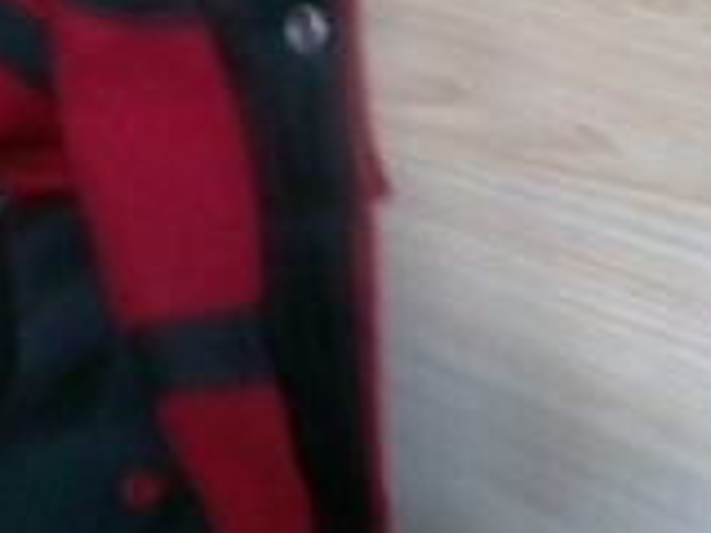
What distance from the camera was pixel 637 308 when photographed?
0.703 ft

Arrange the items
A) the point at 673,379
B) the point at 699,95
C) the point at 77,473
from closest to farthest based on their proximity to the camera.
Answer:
the point at 77,473 < the point at 673,379 < the point at 699,95

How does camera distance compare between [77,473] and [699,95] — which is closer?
[77,473]

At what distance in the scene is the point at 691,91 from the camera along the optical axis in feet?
0.82

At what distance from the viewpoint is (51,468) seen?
0.18 meters

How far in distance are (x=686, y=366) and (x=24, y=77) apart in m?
0.15

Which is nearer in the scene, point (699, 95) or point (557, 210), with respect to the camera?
point (557, 210)

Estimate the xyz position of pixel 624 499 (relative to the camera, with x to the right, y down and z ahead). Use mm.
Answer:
(51, 44, 192)

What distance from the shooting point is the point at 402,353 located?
208 millimetres

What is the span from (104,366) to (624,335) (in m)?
0.11

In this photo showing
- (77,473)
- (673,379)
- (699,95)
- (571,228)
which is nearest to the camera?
(77,473)

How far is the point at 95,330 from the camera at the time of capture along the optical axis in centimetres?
19.7

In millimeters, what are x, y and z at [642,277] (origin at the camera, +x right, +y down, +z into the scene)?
(63, 2, 219)

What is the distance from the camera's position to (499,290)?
0.22 m

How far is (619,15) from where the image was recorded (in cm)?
26.4

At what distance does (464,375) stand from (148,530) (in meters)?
0.07

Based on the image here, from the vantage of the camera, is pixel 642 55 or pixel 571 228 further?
pixel 642 55

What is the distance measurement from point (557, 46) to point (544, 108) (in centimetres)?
2.3

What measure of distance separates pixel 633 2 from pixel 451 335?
0.12 metres

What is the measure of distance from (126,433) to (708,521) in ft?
0.37

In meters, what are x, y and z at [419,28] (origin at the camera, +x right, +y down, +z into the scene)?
(0.017, -0.065, 0.262)

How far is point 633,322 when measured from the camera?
21.3cm

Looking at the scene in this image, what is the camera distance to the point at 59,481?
0.18 metres
